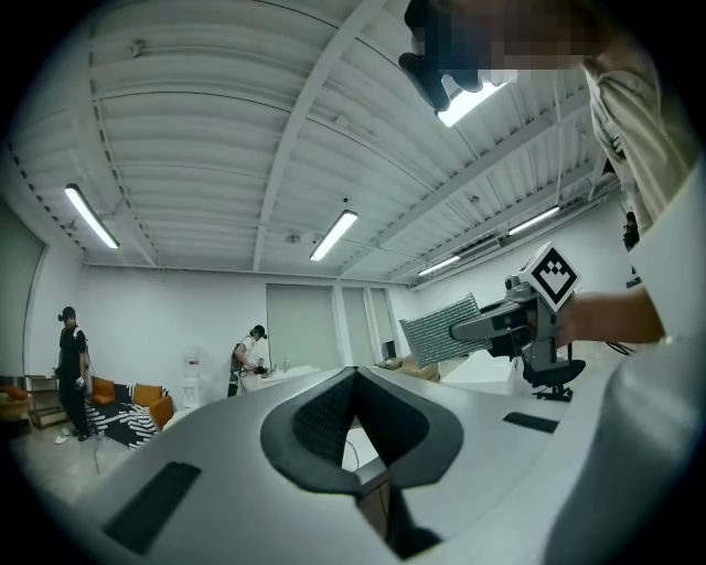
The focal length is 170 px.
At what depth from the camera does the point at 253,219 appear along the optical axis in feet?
6.318

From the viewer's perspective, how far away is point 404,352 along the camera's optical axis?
174.67 inches

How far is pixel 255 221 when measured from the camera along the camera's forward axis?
1.918m

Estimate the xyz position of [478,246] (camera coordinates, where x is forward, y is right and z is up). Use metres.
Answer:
(3.453, 3.104, 0.900)

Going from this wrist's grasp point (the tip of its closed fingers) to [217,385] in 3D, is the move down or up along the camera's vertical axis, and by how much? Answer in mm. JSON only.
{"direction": "down", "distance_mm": 1616}

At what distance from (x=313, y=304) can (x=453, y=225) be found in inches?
132.72

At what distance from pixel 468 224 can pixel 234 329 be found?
4.837 meters

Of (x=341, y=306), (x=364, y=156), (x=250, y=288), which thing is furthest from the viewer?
(x=341, y=306)

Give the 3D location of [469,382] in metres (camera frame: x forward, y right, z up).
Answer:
(1.321, 1.188, -1.004)

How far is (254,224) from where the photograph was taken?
5.976 feet

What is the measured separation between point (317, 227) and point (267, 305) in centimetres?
184.9

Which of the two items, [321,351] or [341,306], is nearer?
[321,351]

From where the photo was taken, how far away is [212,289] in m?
2.487

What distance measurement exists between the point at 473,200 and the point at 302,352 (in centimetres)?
413.4

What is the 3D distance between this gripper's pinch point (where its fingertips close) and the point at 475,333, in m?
0.188

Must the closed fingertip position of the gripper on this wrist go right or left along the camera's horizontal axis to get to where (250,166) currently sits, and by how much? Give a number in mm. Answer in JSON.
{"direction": "left", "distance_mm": 974}

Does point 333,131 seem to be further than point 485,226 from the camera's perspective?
No

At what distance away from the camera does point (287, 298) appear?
3.379 meters

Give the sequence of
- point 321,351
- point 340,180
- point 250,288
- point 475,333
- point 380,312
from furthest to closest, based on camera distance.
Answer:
point 380,312
point 321,351
point 250,288
point 340,180
point 475,333

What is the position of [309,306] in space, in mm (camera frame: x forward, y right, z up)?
(3614, -945, -515)

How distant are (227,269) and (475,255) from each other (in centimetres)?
555.5

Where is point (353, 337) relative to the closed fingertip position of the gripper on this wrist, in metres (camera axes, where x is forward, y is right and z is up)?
(3.806, 0.035, -1.260)

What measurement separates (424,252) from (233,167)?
12.692 ft

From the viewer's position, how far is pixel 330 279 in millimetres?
4067

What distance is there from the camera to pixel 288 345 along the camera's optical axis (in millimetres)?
3047

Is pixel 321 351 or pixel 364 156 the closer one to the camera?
pixel 364 156

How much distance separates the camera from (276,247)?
104.41 inches
